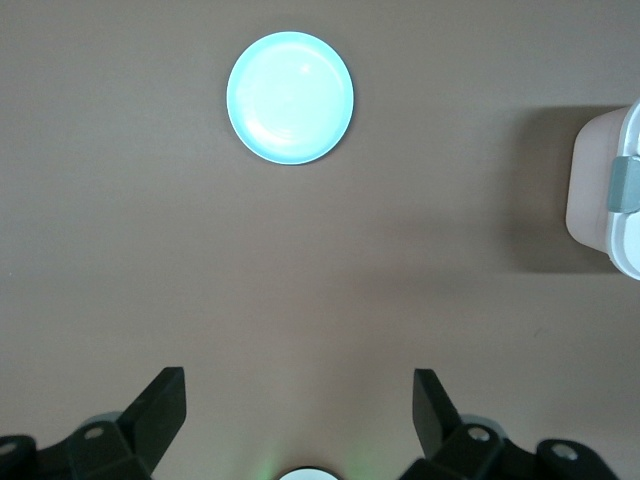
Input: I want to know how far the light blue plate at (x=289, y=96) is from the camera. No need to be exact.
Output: 57 centimeters
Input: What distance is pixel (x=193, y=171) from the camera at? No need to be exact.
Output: 60 centimeters
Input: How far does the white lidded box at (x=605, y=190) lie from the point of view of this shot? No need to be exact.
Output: 49 centimeters
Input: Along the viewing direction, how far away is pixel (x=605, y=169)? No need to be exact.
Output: 49 centimeters
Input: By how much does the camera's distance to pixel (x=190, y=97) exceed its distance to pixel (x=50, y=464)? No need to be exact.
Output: 48 centimeters
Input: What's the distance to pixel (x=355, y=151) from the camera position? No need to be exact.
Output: 59 centimeters
